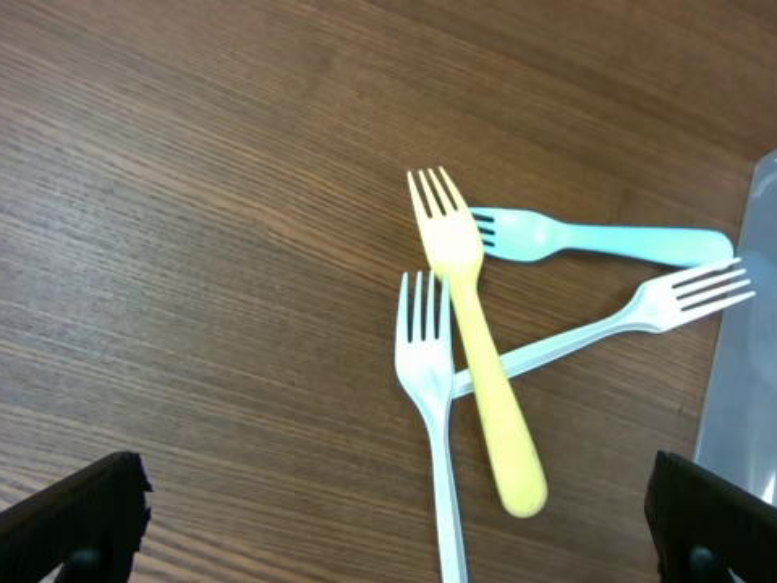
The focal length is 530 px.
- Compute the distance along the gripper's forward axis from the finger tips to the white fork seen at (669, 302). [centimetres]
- About 16.5 cm, forward only.
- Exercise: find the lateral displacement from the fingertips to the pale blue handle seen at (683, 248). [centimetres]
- For the pale blue handle seen at (683, 248): 14.7 cm right.
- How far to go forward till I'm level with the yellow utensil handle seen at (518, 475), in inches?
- Roughly 3.9 in.
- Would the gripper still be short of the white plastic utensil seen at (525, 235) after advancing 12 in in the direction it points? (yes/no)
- no
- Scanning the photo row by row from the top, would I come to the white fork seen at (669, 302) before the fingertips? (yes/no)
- Yes.
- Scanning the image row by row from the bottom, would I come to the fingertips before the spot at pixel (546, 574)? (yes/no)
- No.
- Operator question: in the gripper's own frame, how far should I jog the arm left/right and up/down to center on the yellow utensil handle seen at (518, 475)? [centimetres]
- The in-plane displacement from the gripper axis to the yellow utensil handle seen at (518, 475) amounts to 5.2 cm right and 9.8 cm down.
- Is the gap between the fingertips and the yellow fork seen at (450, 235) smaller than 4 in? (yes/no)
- no
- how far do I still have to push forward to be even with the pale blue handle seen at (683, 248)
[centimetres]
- Estimated 18.1 cm.
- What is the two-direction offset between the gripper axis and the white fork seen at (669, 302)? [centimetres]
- In the gripper's own frame, pointing the fingers straight at the white fork seen at (669, 302) calls for a shift of 13.7 cm right and 4.8 cm down.
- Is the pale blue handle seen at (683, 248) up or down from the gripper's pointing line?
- In the gripper's frame, the vertical direction toward the pale blue handle seen at (683, 248) is down.
